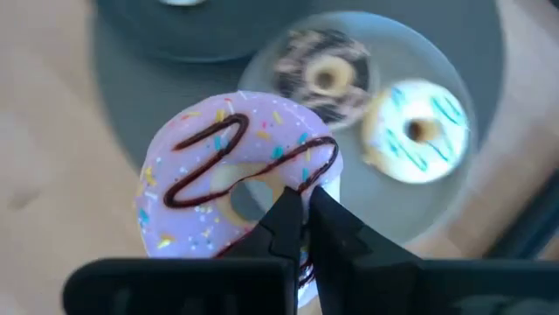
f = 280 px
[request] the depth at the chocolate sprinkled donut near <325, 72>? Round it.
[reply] 23 centimeters, roughly.
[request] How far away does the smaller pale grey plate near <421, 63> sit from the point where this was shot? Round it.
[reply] I'd estimate 24 centimeters.
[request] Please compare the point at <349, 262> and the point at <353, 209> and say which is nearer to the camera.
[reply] The point at <349, 262>, by the look of it.
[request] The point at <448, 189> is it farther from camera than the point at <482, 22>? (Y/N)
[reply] N
